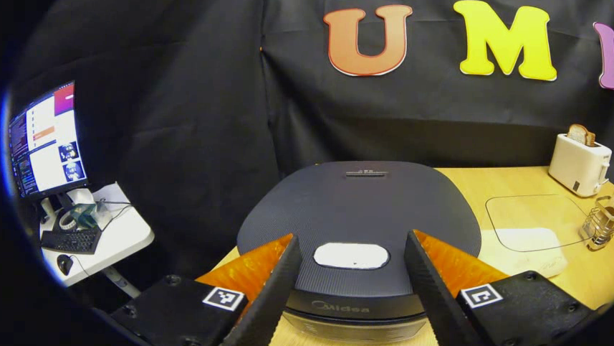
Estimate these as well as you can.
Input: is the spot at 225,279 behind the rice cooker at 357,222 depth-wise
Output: nope
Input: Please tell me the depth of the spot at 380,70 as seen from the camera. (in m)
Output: 0.621m from the camera.
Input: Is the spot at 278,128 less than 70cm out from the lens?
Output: nope
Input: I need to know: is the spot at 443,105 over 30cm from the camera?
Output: yep
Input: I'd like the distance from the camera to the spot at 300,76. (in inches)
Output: Roughly 29.2in.
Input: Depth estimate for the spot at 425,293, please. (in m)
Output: That's 0.089m.
